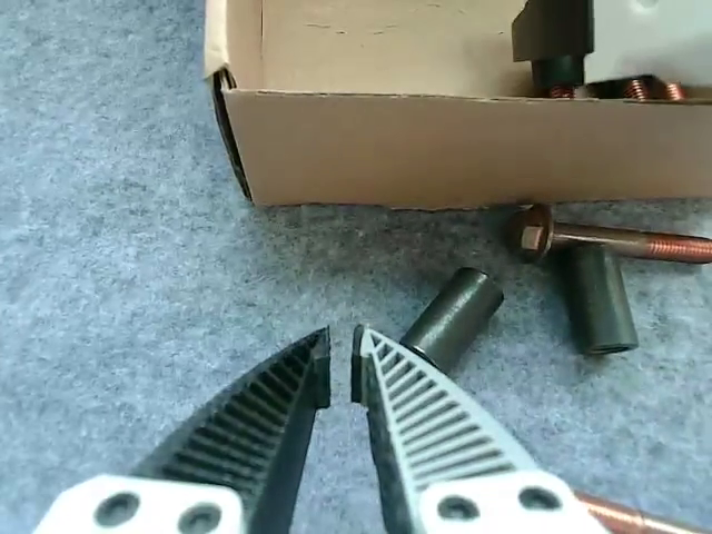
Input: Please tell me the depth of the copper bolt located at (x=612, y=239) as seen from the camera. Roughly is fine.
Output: About 0.17 m.
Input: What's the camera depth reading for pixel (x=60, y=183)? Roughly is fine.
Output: About 0.17 m.
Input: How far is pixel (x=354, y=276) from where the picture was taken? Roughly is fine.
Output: About 0.17 m.
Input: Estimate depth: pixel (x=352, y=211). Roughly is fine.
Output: About 0.17 m.
